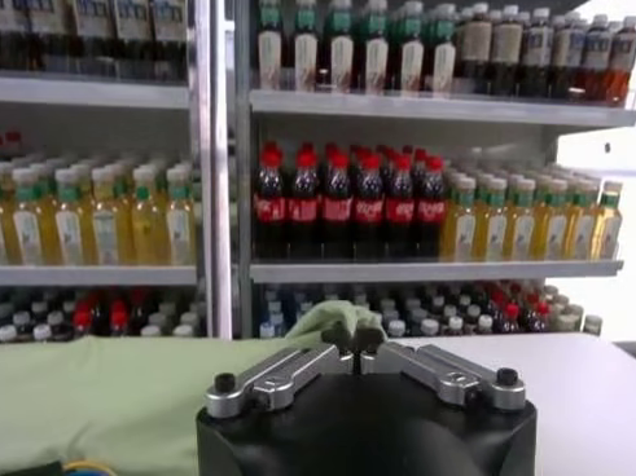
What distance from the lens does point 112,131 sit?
118.9 cm

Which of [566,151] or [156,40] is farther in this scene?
[566,151]

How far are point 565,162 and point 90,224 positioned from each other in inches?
52.17

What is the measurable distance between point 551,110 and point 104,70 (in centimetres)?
92.8

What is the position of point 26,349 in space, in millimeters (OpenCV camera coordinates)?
(-282, 109, 428)

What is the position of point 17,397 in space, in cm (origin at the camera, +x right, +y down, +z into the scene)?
(-24.6, 13.1, 36.2)

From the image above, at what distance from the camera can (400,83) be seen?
0.905m

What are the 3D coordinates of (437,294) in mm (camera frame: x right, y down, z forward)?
(329, 155, 1164)

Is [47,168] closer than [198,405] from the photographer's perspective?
No

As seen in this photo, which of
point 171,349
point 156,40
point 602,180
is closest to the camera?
point 171,349

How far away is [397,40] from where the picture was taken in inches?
35.45

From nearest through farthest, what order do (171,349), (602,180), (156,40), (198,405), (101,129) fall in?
(198,405) → (171,349) → (156,40) → (602,180) → (101,129)

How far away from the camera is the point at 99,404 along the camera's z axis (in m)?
0.350

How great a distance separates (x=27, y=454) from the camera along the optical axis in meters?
0.300

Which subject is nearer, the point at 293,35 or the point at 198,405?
the point at 198,405

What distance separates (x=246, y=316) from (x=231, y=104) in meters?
0.425

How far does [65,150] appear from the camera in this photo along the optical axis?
1187mm

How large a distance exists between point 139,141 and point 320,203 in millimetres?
595

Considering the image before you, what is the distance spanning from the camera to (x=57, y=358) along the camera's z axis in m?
0.416

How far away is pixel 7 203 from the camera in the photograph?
0.885 metres

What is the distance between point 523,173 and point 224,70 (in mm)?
752

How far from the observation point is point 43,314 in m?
1.024

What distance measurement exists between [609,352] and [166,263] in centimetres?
79.6
